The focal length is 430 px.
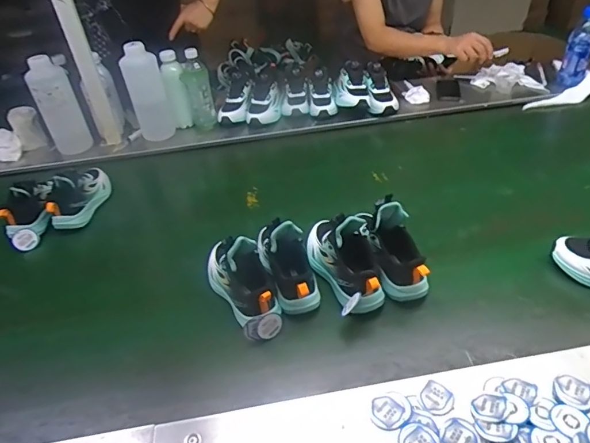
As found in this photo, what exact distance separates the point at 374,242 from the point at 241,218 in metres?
0.340

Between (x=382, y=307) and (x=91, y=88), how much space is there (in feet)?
3.031

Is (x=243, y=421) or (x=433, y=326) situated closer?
(x=243, y=421)

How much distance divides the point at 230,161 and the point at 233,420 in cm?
69.3

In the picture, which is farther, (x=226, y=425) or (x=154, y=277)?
(x=154, y=277)

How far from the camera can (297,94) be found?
1211mm

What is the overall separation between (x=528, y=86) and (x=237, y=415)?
1198 millimetres

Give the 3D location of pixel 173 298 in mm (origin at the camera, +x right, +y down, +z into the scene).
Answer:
(-225, 142, 802)

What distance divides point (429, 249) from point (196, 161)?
64.3 cm

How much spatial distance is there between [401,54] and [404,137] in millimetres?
357

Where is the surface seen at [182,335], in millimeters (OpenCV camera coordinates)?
(-193, 194, 742)

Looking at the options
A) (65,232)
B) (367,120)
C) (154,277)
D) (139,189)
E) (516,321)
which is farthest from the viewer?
(367,120)

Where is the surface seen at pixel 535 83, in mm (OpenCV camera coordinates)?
(697, -401, 1256)

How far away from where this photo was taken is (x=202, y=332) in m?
0.741

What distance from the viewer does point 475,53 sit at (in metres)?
1.206

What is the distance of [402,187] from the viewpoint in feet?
3.212

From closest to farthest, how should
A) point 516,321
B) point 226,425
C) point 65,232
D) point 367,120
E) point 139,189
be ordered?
point 226,425 < point 516,321 < point 65,232 < point 139,189 < point 367,120

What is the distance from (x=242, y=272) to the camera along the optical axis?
2.377 feet

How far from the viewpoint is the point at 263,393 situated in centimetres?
62.8

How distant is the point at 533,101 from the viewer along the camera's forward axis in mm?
1237

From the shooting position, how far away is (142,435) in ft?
1.912

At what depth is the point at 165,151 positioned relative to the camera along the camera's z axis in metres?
1.156

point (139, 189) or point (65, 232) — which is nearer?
point (65, 232)
